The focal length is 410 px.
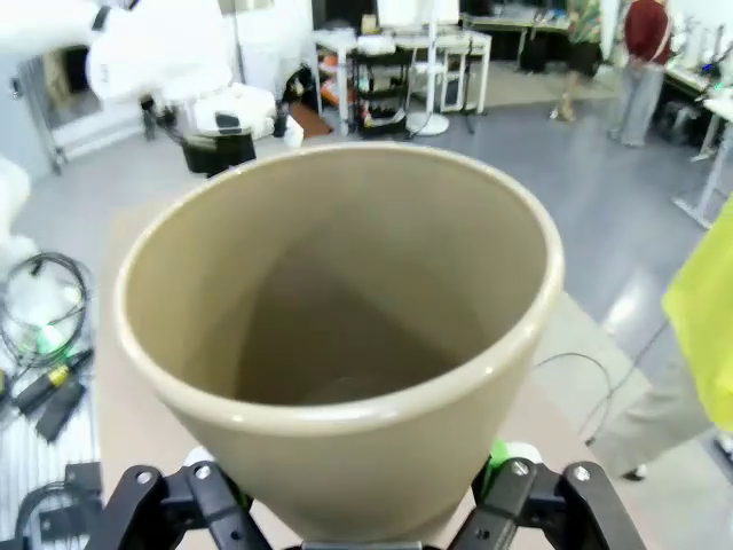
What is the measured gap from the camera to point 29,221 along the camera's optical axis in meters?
2.508

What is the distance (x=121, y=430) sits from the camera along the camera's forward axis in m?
0.489

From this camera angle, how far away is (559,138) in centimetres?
301.5

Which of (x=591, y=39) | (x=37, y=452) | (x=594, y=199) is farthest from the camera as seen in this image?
(x=591, y=39)

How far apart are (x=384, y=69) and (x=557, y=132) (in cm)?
154.6

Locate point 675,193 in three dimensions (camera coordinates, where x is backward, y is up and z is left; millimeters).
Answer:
(-2521, 745, -2374)

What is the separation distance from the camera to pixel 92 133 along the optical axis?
3.158m

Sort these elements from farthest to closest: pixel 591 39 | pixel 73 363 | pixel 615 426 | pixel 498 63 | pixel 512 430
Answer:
pixel 498 63 → pixel 591 39 → pixel 615 426 → pixel 73 363 → pixel 512 430

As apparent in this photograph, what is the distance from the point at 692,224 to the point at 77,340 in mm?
3329

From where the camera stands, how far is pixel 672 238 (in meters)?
2.117

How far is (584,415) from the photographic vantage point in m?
1.404

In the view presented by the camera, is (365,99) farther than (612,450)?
Yes

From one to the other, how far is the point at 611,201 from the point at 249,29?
11.317ft

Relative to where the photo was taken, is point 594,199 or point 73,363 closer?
point 73,363

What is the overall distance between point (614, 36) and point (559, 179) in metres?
3.573

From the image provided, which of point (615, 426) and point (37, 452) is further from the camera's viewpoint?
point (615, 426)

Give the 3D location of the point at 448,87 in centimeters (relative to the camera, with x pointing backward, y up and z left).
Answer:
(-316.1, 169.4, -67.9)

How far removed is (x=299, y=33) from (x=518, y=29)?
8.264ft

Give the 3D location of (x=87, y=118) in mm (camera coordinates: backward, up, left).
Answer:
(-3045, 1610, 2634)

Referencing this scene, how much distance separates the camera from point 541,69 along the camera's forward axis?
4291 millimetres

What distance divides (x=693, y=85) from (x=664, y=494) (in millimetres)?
4119

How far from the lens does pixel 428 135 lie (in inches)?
116.13

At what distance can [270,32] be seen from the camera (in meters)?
3.419
